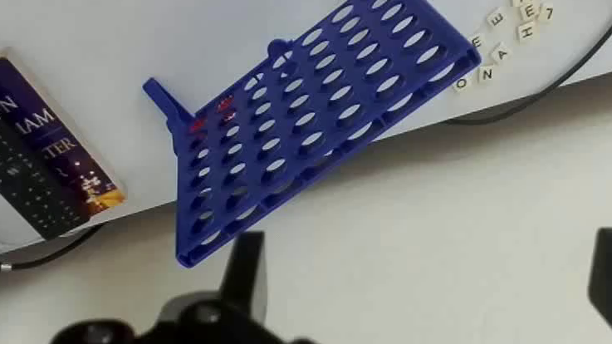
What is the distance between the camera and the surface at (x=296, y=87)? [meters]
About 0.523 m.

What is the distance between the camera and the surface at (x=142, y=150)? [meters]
About 0.675 m.

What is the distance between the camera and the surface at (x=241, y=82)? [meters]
About 0.589 m.

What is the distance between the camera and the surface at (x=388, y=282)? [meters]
About 0.611 m.

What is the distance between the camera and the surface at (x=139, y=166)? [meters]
About 0.685 m.

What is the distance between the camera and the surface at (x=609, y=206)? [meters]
About 0.635 m.

